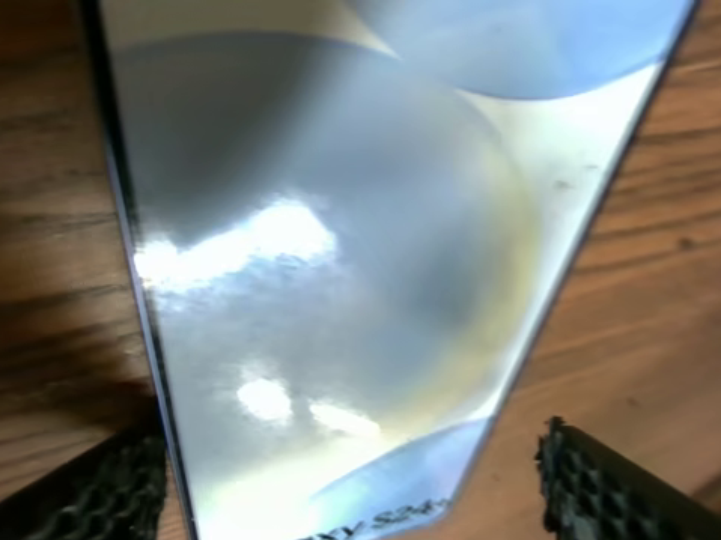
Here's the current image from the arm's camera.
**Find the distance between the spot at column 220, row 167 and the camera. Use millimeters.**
65 millimeters

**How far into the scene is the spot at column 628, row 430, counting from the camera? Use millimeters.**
186 millimeters

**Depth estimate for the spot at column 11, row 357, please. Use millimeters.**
75 millimeters

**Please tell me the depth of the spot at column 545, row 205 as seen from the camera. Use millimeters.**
93 millimeters

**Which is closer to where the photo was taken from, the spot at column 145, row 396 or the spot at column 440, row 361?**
the spot at column 145, row 396

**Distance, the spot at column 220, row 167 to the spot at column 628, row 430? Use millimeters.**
187 millimeters

